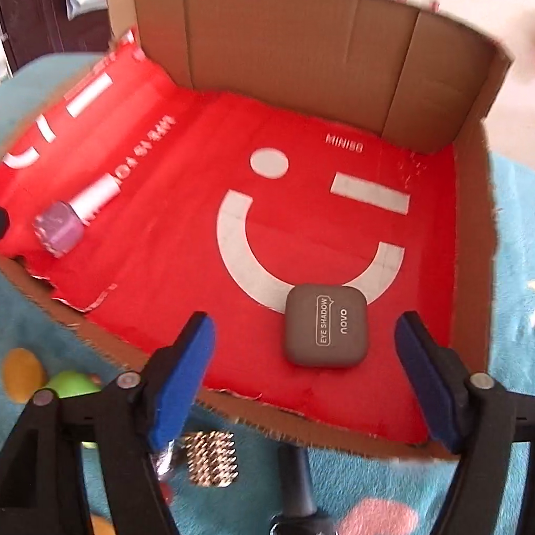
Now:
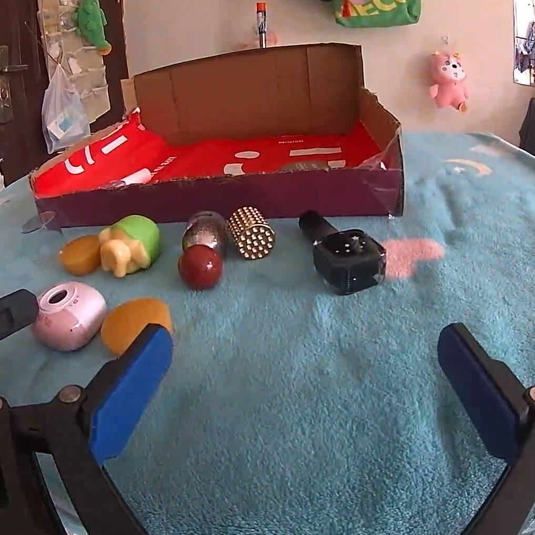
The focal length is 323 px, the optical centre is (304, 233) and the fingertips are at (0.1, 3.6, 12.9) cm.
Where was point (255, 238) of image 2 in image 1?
[217, 468]
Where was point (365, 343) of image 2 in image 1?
out of view
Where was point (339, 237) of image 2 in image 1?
[301, 530]
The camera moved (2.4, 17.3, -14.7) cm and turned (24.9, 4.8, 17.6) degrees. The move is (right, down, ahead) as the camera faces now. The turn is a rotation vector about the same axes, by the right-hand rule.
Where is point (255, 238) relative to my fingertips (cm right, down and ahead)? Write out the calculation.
Match in image 1: (217, 468)
Lens distortion: too large to triangulate
Depth ≈ 20.1 cm
Right of the camera = (x − centre x) × depth ÷ focal length = (255 − 304) × 20.1 ÷ 323 = -3.0 cm
Down from the camera = (y − centre y) × depth ÷ focal length = (238 − 233) × 20.1 ÷ 323 = 0.3 cm
From the fingertips = (right, down, depth) − fingertips = (-3.0, 0.3, 20.1) − (0.1, 3.6, 12.9) = (-3.1, -3.3, 7.2) cm
Would closing now pinch that exact spot? no
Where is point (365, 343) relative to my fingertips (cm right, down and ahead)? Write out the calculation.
Match in image 1: out of view, so can't triangulate
Depth ≈ 13.9 cm
Right of the camera ≈ 2.8 cm
Down from the camera ≈ 5.0 cm
From the fingertips = (right, down, depth) − fingertips = (2.8, 5.0, 13.9) − (0.1, 3.6, 12.9) = (2.7, 1.4, 1.0) cm
Would closing now pinch that exact spot? maybe
